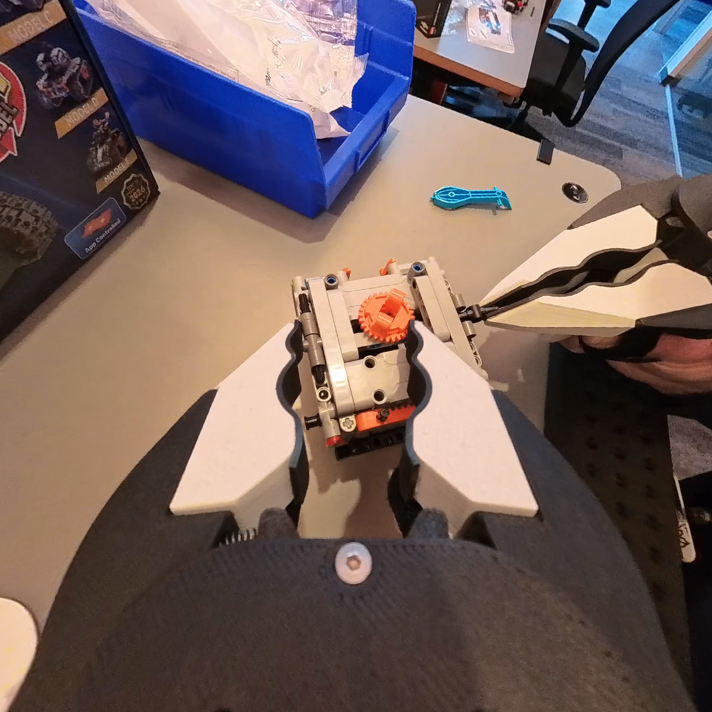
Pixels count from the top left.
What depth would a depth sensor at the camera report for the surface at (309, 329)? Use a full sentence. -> The camera sees the surface at (309, 329) at a depth of 14.4 cm.
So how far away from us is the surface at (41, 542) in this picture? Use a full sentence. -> The surface at (41, 542) lies at roughly 18.0 cm from the camera.
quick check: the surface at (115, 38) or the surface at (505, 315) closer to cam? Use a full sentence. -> In this photo, of the surface at (115, 38) and the surface at (505, 315), the one closer to the camera is the surface at (505, 315).
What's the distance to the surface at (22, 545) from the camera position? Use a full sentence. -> From where the picture was taken, the surface at (22, 545) is about 17.9 cm away.
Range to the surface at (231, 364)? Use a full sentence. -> The surface at (231, 364) lies at roughly 23.7 cm from the camera.
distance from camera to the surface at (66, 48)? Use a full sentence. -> Along the camera's viewing axis, the surface at (66, 48) is 17.8 cm out.
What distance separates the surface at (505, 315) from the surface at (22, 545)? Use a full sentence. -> Measured in 3D, the distance from the surface at (505, 315) to the surface at (22, 545) is 30.8 cm.
